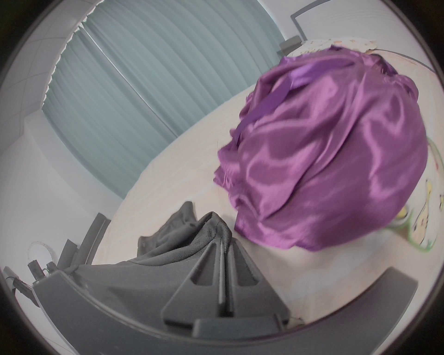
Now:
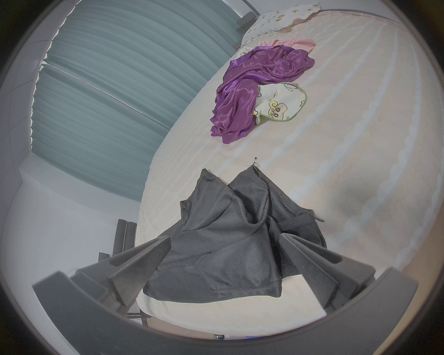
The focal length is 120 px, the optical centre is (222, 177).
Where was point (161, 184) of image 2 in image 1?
[133, 210]
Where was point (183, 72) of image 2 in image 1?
[209, 80]
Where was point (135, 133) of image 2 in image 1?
[141, 129]
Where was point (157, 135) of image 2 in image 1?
[162, 140]
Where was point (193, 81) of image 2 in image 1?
[217, 92]
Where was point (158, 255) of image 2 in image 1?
on the gripper
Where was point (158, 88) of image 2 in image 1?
[178, 90]
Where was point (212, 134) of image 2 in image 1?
[217, 180]
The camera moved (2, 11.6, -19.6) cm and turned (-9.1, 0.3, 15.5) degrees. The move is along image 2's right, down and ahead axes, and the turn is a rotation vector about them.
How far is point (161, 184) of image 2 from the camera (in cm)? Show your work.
In image 1: (133, 210)
Lens distortion: too large to triangulate
Depth by eye ≈ 60.0 cm
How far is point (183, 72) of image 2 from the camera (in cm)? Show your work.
In image 1: (209, 80)
Lens distortion: too large to triangulate
Depth by eye ≈ 105.9 cm
